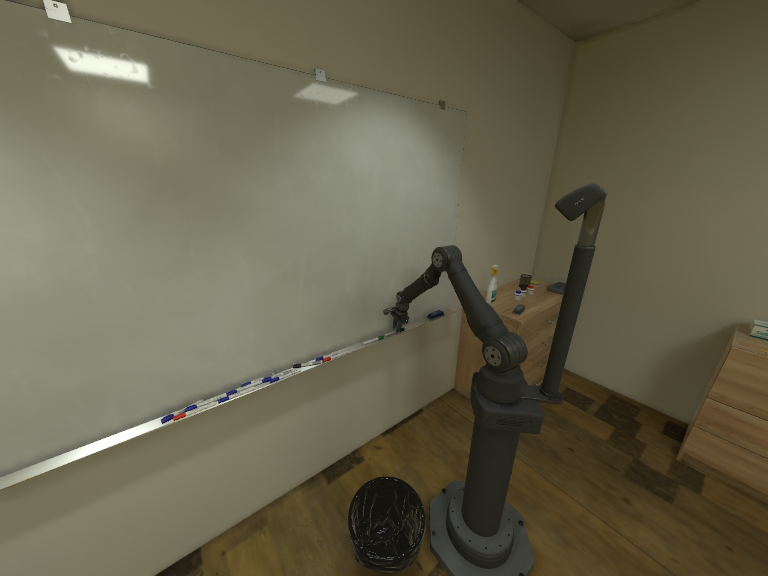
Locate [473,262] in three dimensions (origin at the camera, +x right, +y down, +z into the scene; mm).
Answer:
(641, -183, 2010)

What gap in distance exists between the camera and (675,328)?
1.924 metres

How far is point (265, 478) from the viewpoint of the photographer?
55.96 inches

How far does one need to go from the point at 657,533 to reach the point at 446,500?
3.295 ft

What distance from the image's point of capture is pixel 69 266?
2.616 ft

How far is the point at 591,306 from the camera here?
2297 millimetres

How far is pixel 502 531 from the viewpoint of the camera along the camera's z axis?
1.239 metres

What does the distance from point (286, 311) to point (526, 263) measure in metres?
2.153

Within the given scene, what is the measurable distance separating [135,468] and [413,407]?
153.3cm

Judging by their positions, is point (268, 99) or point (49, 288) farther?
point (268, 99)

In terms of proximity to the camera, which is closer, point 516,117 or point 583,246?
point 583,246

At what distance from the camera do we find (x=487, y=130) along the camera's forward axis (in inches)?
67.64

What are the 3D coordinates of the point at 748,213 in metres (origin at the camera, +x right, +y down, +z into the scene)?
(2.059, -0.421, 1.586)

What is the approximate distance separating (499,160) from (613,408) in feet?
6.615

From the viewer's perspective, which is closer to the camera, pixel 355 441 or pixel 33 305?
pixel 33 305

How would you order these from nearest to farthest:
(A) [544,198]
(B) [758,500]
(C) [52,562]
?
(C) [52,562], (B) [758,500], (A) [544,198]

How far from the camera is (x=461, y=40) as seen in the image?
141.7cm

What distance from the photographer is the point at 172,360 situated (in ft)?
3.341

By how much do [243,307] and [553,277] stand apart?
2477mm

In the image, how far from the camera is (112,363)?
3.005ft

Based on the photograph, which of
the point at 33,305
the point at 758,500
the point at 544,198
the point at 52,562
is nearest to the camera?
the point at 33,305

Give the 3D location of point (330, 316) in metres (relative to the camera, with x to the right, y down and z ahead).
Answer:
(-0.263, 0.140, 1.383)

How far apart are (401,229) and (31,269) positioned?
1312 mm
